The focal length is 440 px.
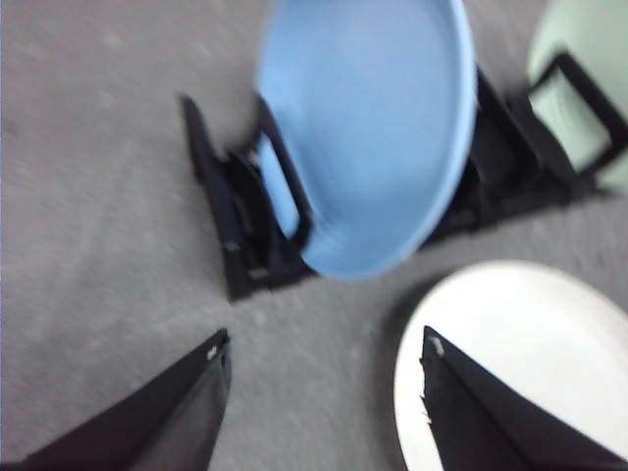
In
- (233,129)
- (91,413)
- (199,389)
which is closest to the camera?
(199,389)

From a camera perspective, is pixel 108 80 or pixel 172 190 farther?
pixel 108 80

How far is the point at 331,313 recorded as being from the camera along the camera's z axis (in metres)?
0.329

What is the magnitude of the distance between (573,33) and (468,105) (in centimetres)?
28.2

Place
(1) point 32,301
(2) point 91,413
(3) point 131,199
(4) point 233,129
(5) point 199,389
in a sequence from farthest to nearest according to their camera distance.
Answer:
(4) point 233,129, (3) point 131,199, (1) point 32,301, (2) point 91,413, (5) point 199,389

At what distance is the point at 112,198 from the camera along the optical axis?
1.144ft

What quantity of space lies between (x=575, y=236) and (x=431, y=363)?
34.7 centimetres

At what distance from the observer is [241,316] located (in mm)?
317

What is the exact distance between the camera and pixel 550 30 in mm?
415

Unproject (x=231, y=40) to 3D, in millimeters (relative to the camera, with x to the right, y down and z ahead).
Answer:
(-98, -200, 460)

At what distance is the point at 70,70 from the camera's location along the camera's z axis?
0.409 metres

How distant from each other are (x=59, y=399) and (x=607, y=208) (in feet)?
1.534

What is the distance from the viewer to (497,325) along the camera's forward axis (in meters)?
0.338

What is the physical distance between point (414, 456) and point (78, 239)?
0.896 ft

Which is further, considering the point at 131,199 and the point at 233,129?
the point at 233,129

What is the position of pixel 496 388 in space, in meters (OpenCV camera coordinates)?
(0.035, 0.032, 0.093)

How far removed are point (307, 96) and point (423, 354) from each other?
10.34 inches

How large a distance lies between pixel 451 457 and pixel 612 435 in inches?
11.27

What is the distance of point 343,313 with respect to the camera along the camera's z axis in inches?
13.00

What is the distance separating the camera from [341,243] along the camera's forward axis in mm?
306

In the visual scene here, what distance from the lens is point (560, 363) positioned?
333 millimetres

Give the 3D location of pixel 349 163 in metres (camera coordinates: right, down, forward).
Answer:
(0.016, -0.049, 0.307)

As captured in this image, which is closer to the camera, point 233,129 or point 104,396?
point 104,396
